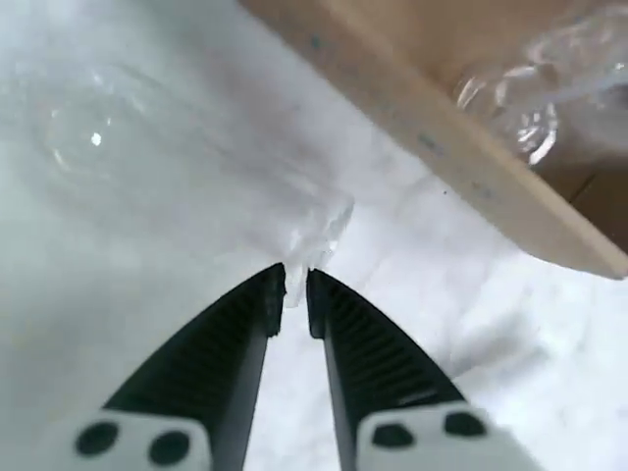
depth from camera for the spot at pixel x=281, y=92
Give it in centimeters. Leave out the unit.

17

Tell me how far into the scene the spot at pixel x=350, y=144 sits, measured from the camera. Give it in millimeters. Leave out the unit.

173

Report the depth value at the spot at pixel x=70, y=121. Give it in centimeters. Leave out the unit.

17

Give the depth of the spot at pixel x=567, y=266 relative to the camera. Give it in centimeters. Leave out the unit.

15

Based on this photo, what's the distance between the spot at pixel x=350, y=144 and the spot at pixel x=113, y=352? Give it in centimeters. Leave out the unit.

12

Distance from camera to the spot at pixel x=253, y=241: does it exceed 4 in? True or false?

True

